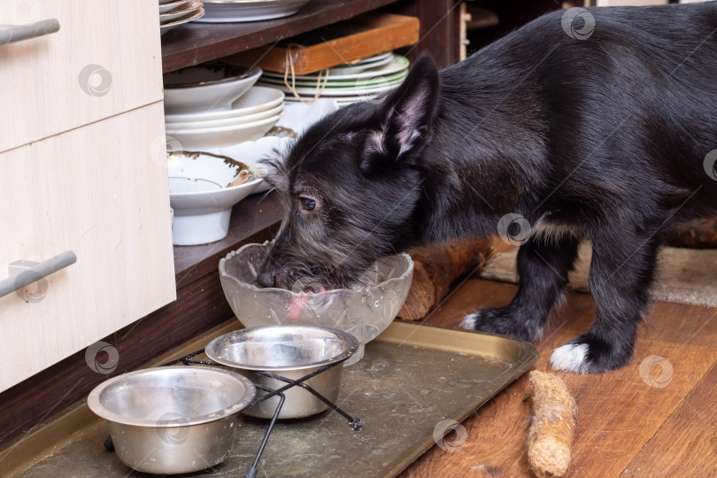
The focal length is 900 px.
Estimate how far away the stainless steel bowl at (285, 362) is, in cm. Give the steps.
Endpoints: (205, 349), (357, 349)
True size ≈ 31.4 cm
Size in the image = 357 - 205 = 152 px
Depth = focal length · true size / size in the image = 900 · 31.4 / 152 = 185.9 cm
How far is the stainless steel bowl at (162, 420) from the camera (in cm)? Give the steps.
Endpoints: (87, 398), (254, 398)
True size ≈ 29.7 cm
Size in the image = 254 - 87 = 167 px
Depth = focal length · true size / size in the image = 900 · 29.7 / 167 = 160.1 cm
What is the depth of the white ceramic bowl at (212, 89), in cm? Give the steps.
Endpoints: (163, 86), (260, 76)
True size ≈ 26.8 cm
Size in the image = √((260 - 163)² + (86 - 76)²) = 98 px
Depth = focal length · true size / size in the image = 900 · 26.8 / 98 = 246.1 cm
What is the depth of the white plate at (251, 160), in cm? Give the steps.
Endpoints: (215, 154), (287, 136)
True size ≈ 20.9 cm
Size in the image = √((287 - 215)² + (154 - 136)²) = 74 px
Depth = focal length · true size / size in the image = 900 · 20.9 / 74 = 254.2 cm
